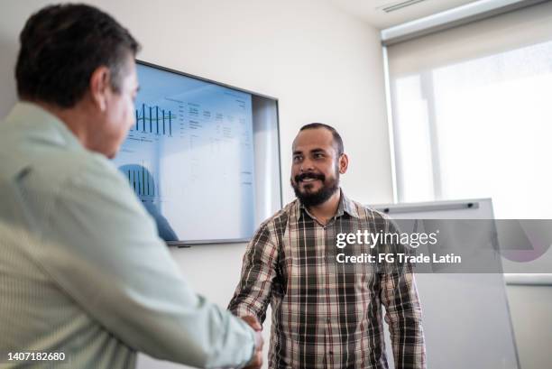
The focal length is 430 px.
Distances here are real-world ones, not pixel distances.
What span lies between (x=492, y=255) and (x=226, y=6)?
7.14 ft

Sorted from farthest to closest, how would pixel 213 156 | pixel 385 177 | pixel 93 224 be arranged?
pixel 385 177 > pixel 213 156 > pixel 93 224

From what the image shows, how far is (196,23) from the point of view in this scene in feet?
7.34

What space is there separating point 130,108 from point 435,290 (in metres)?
2.48

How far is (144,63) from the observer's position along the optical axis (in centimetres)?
190

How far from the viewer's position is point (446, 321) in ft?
8.79

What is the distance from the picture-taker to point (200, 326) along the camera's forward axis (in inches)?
26.7

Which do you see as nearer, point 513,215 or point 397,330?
point 397,330

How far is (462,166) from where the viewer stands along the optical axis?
3.61m

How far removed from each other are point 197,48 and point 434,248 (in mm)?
1933

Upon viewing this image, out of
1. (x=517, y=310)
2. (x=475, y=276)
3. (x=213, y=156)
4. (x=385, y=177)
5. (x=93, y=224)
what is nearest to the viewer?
(x=93, y=224)

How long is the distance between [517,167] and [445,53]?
45.8 inches

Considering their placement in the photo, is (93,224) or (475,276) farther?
(475,276)

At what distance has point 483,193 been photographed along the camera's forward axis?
11.4 feet

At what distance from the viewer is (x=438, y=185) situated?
3691mm

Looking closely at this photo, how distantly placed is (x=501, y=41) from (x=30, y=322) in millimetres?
3880

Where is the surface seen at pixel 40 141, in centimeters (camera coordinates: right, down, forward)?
(-35, -6, 63)

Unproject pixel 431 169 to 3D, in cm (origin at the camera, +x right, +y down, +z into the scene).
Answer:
(136, -13, 374)

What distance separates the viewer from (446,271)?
107 inches

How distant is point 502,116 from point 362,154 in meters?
1.16

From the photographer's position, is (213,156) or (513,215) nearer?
(213,156)

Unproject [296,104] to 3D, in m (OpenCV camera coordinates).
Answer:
(0.14, -0.54, 2.89)

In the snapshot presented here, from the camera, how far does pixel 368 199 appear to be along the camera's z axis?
3.50m
